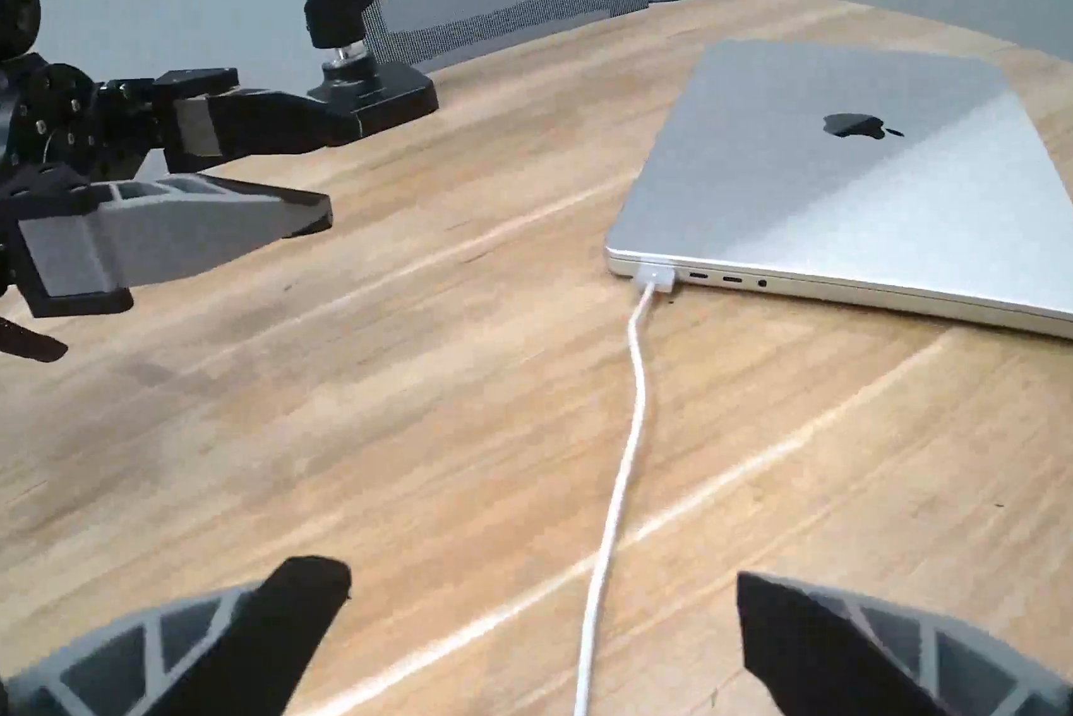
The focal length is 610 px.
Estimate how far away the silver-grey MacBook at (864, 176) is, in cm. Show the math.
Real size ≈ 21.9 cm
Endpoints: (654, 146), (1072, 206)
Size in pixels = sqrt((1072 - 654)^2 + (206 - 146)^2) = 422 px
Depth = focal length * real size / size in pixels = 610 * 21.9 / 422 = 31.7 cm
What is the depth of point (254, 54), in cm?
135.0
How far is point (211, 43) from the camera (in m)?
1.290
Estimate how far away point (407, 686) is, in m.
0.175
